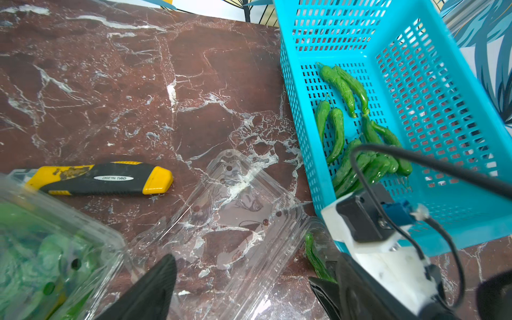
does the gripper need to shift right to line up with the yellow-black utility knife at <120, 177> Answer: No.
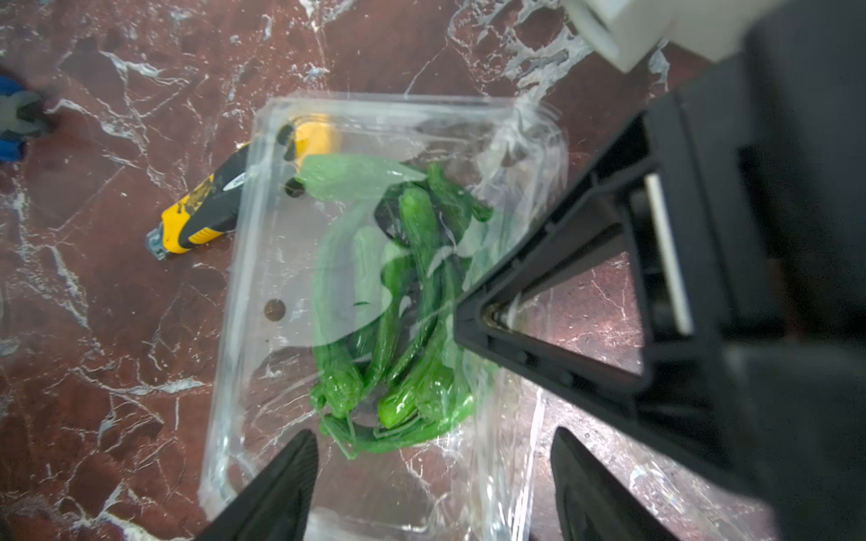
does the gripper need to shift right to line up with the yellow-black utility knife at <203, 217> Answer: No.
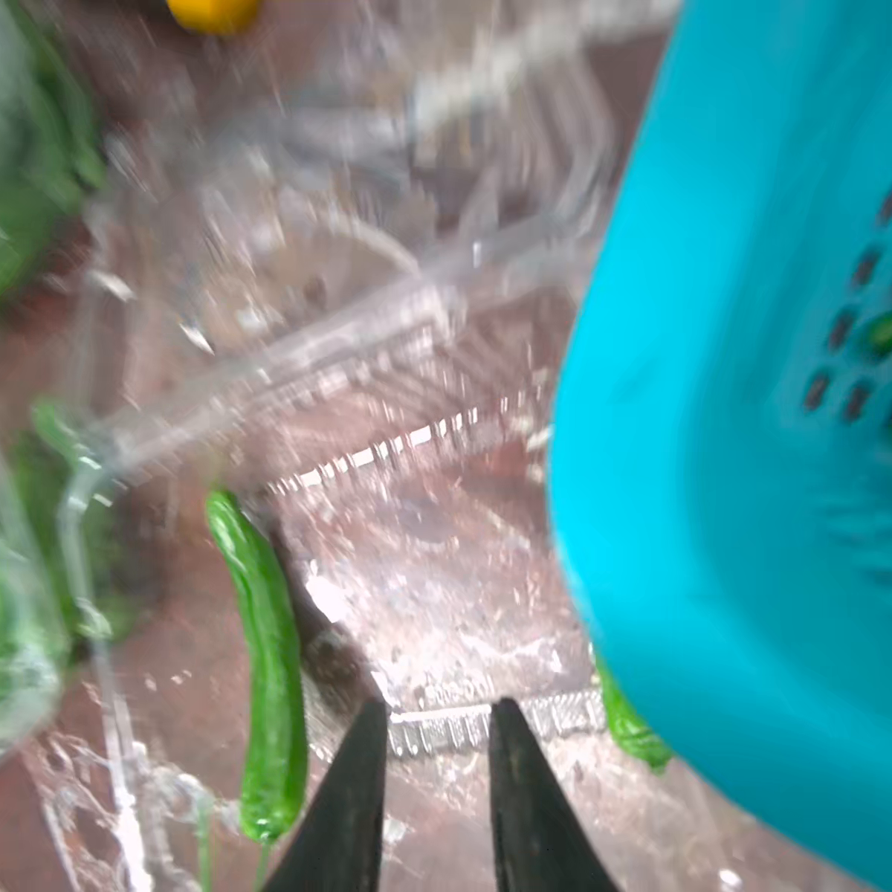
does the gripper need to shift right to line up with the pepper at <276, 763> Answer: No.
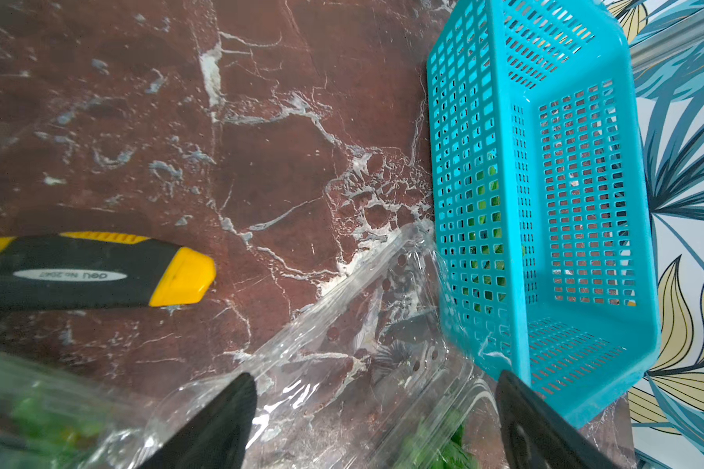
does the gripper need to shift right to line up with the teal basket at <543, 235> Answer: Yes.
